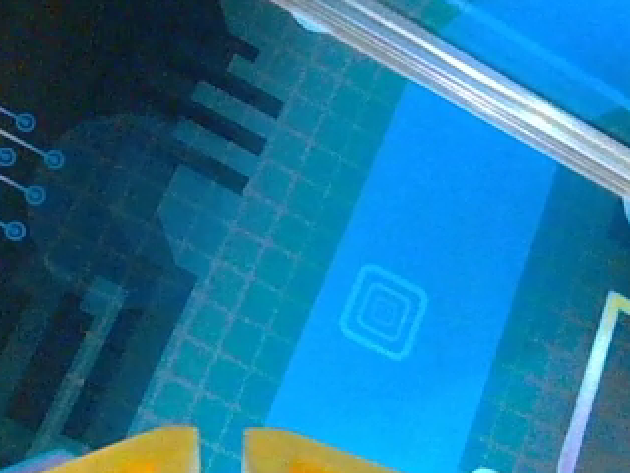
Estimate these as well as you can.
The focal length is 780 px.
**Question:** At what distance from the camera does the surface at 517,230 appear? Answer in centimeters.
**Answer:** 84.1 centimeters

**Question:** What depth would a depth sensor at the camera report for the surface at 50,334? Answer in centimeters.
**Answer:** 65.7 centimeters

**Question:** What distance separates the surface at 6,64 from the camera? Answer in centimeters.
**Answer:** 67.3 centimeters

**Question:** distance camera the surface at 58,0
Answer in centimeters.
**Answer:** 69.9 centimeters

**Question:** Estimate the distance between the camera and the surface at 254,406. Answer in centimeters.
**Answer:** 71.5 centimeters

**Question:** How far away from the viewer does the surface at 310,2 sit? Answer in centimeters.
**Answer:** 77.1 centimeters

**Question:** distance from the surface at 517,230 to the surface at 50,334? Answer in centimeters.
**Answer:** 48.2 centimeters

